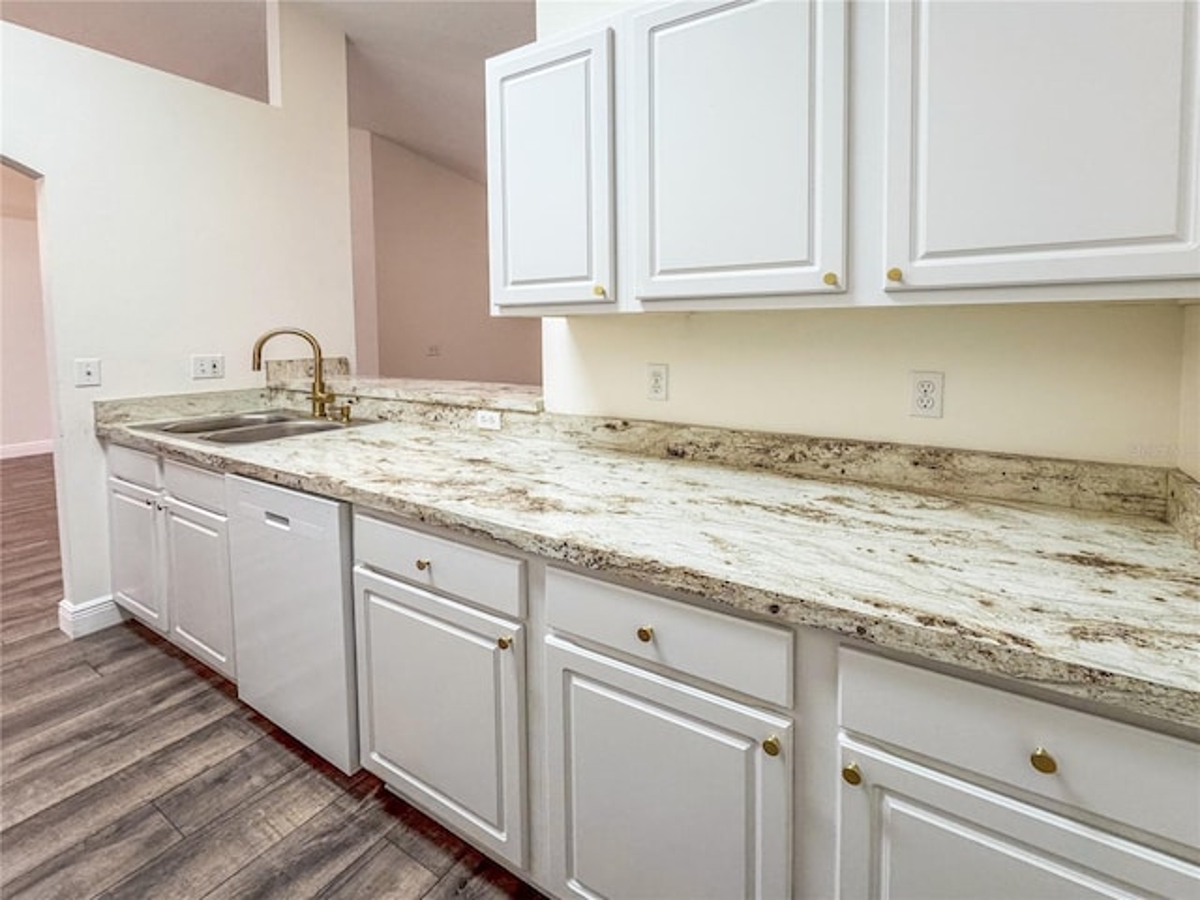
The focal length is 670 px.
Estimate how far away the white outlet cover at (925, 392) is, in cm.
149.7
